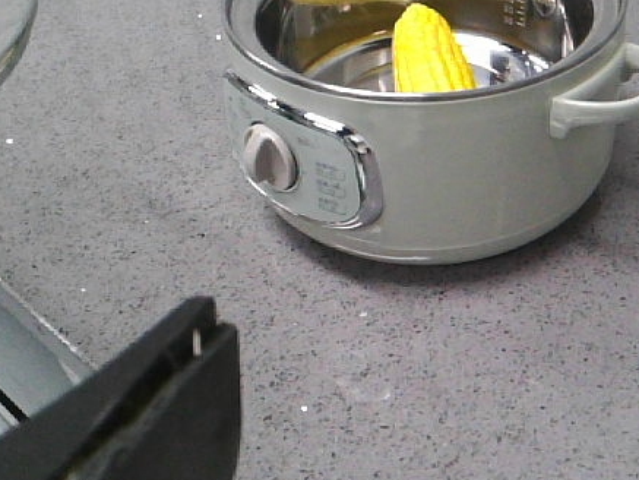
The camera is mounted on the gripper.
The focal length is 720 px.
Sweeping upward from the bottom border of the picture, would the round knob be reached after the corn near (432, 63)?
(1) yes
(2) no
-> (2) no
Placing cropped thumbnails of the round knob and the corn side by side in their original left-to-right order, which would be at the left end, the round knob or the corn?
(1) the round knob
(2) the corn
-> (1) the round knob
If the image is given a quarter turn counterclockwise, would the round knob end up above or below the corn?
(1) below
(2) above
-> (1) below
